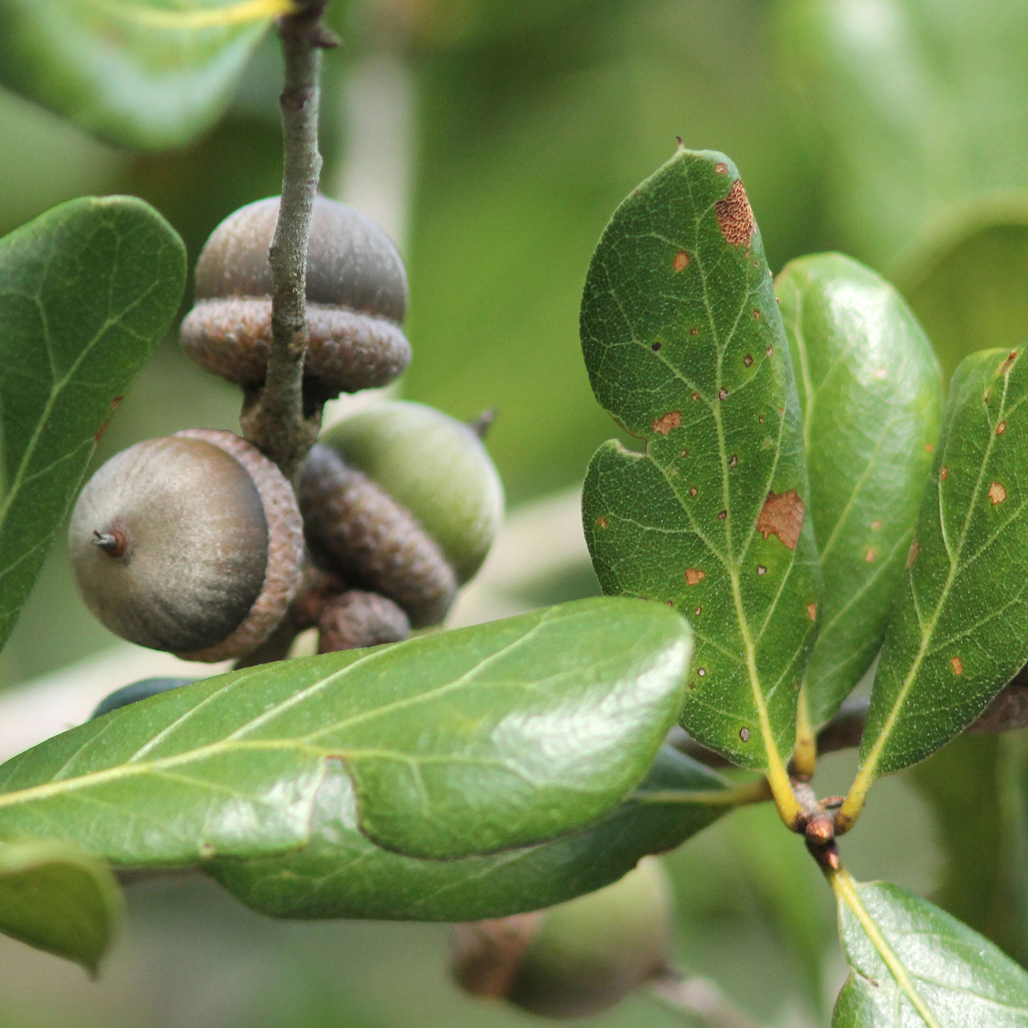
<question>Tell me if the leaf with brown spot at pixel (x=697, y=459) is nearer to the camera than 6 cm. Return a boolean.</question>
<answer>False</answer>
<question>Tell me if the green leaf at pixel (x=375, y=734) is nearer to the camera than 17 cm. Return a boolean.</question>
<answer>True</answer>
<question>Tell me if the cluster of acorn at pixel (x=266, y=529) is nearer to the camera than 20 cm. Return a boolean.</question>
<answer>True</answer>
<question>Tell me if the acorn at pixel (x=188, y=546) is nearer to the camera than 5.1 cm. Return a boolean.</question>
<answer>False</answer>
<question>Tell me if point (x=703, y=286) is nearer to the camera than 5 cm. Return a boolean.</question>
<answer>False</answer>
